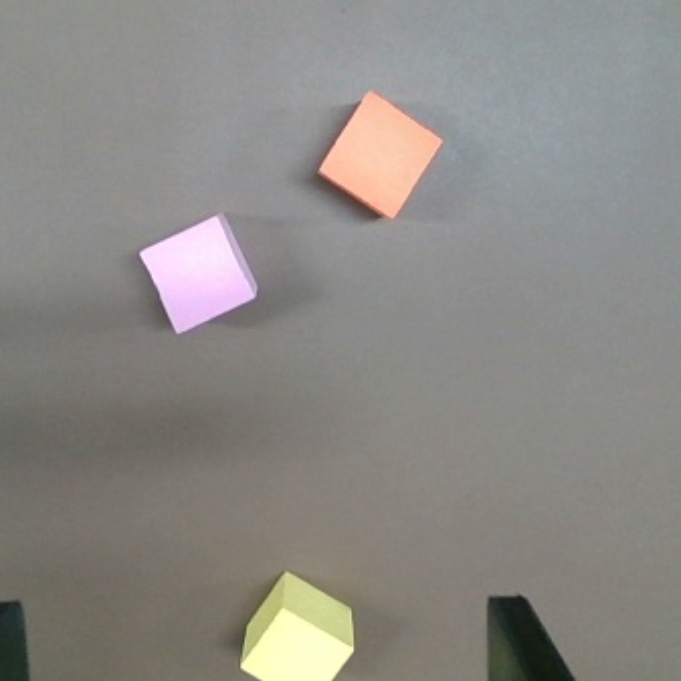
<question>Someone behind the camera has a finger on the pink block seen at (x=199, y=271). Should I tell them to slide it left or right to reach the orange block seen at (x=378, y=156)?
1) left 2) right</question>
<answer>2</answer>
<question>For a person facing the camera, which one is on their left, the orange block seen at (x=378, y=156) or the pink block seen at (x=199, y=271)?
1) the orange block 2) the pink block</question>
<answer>1</answer>
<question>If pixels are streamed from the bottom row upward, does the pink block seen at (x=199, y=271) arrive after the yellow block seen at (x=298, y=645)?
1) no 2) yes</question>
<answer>2</answer>
